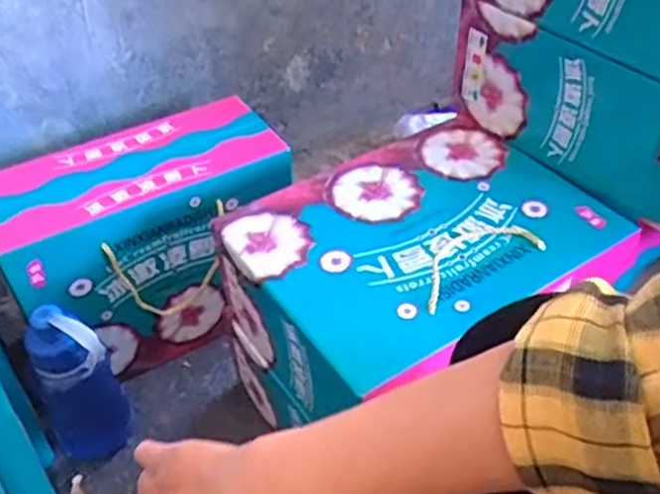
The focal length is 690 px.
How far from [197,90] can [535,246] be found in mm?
572

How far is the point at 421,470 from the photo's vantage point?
31.4 centimetres

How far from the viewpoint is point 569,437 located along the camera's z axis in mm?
286

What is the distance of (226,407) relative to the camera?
0.875 metres

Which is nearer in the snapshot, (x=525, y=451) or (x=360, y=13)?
(x=525, y=451)

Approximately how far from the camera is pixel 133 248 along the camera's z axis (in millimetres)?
793

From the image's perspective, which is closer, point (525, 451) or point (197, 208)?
point (525, 451)

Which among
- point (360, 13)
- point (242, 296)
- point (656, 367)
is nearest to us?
point (656, 367)

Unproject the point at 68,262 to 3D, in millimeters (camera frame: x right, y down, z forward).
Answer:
(-282, 17, 758)

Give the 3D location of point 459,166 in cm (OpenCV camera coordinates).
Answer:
(14.2, -8.8, 74.9)

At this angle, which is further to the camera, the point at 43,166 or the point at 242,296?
the point at 43,166

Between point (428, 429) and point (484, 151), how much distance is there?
519 mm

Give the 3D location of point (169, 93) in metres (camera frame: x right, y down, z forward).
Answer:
(-0.225, -0.216, 0.980)

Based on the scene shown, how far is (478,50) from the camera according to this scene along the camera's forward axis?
2.505 ft

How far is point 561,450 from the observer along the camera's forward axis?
0.290 m

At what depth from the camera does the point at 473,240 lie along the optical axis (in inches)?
25.79

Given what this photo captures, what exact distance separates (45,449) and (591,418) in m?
0.697

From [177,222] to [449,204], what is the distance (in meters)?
0.318

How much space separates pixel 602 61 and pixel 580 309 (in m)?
0.411

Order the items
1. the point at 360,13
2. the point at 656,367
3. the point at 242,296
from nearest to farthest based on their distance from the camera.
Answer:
the point at 656,367 → the point at 242,296 → the point at 360,13

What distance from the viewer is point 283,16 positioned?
1.014 meters

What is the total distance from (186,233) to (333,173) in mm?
201

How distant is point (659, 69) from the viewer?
0.887m
